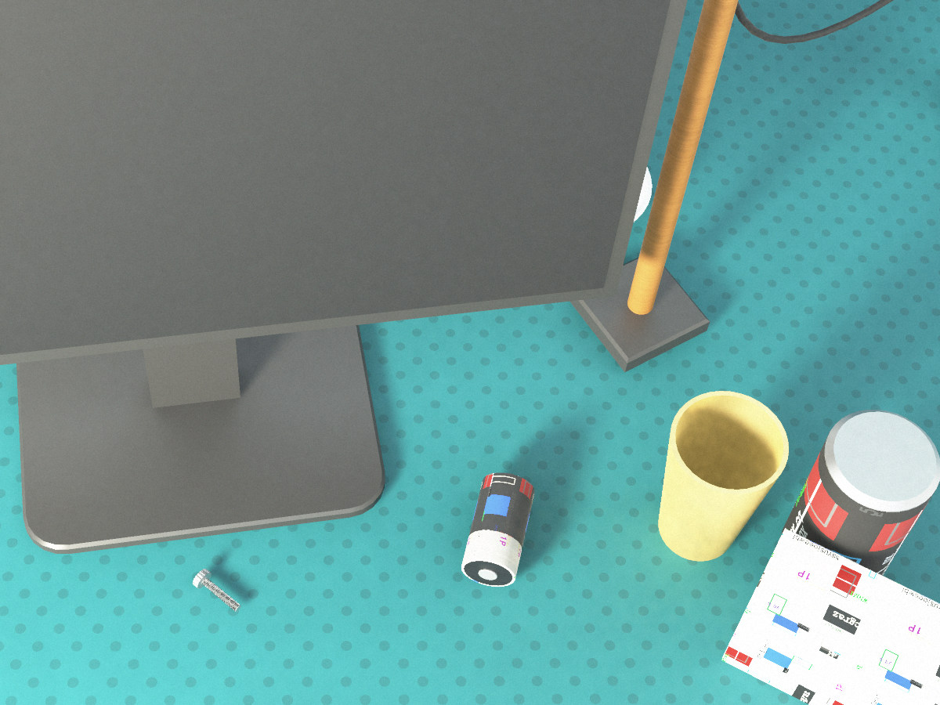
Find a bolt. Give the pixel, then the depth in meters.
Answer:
(206, 582), 0.991 meters

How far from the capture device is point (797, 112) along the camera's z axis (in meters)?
1.242

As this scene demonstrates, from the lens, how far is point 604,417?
108.4 cm

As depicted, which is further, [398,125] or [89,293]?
[89,293]

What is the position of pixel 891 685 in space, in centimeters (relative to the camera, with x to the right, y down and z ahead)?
(23.1, 18.3, 92.0)

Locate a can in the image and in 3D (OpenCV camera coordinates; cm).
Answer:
(867, 487), at (22.0, 7.5, 92.6)

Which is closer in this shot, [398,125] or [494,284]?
[398,125]

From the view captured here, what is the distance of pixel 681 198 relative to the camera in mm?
1015

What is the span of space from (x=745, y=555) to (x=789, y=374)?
14.1 cm

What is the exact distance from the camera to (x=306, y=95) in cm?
82.4

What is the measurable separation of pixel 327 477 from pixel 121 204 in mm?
245

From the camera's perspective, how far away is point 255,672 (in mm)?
971

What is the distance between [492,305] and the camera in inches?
39.73

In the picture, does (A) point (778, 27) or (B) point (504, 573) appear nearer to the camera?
(B) point (504, 573)

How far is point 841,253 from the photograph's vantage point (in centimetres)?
117.2

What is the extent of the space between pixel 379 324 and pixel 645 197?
0.676 ft

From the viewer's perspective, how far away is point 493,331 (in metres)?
1.115

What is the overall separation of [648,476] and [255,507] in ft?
0.814

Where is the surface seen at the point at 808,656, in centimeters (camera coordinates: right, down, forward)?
(19.0, 17.1, 94.0)
